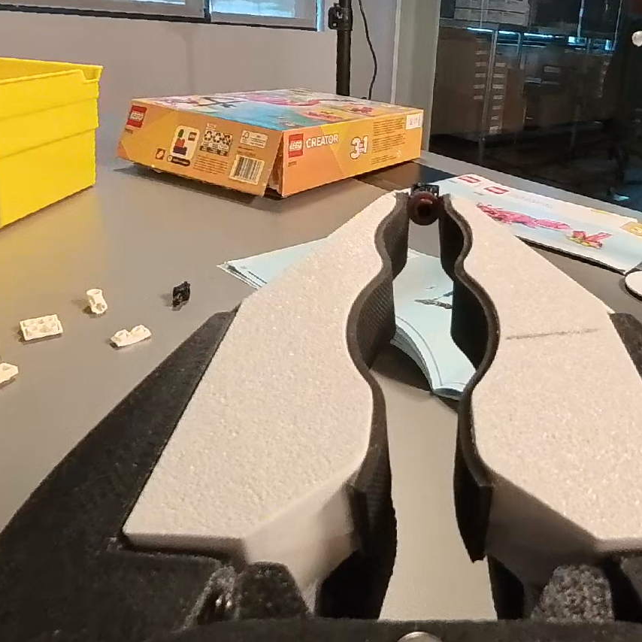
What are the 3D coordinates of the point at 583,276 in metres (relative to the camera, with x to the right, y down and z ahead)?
(0.191, -0.033, 0.408)

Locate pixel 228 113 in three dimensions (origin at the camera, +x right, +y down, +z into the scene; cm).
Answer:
(-8.0, -19.8, 57.4)

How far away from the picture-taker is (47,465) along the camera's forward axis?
25.1 centimetres

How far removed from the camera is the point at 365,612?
0.620 feet

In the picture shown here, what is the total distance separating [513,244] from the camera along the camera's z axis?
0.108 m

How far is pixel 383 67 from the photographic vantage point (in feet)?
11.516

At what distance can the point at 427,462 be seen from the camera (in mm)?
244

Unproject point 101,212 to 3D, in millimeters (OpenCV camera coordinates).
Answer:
(-166, -91, 512)

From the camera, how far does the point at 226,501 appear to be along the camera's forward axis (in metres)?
0.074

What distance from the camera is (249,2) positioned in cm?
332.0

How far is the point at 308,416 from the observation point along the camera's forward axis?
3.21 inches

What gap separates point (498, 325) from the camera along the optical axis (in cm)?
9.0
